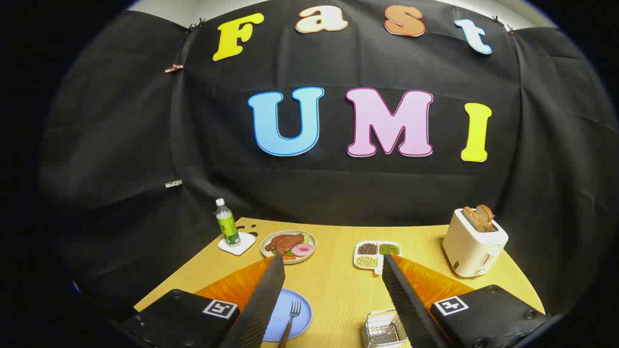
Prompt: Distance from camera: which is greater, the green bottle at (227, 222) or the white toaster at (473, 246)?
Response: I'd go with the green bottle.

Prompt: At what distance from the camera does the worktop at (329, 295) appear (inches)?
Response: Estimated at 17.1 inches.

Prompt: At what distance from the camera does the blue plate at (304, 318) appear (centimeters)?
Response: It's roughly 35.2 centimeters from the lens.

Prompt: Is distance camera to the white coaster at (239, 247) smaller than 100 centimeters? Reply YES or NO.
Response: YES

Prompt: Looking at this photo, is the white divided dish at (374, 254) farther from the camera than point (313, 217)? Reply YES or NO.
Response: NO

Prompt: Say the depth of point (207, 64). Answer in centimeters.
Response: That's 78.4 centimeters.

